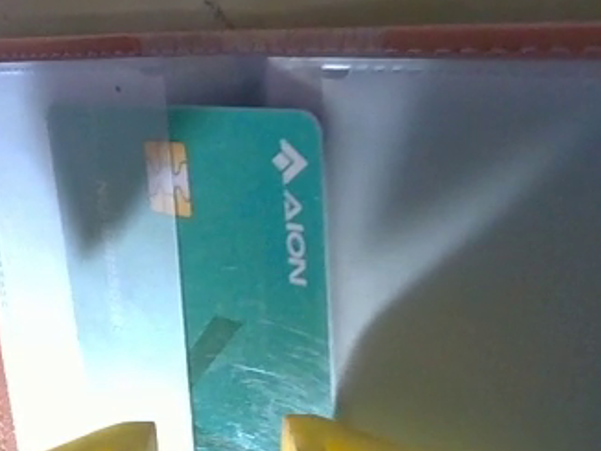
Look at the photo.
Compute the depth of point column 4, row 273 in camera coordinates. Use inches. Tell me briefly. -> Depth: 5.2 inches.
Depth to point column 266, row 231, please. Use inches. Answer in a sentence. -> Point column 266, row 231 sits about 3.7 inches away.
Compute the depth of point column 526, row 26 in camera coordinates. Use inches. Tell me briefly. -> 3.1 inches, roughly.
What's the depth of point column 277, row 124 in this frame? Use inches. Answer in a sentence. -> It's about 3.5 inches away.
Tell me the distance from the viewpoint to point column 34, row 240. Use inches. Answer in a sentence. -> That's 4.9 inches.
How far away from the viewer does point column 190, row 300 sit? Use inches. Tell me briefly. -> 4.1 inches or so.
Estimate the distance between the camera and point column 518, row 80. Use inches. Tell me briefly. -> Depth: 3.0 inches.
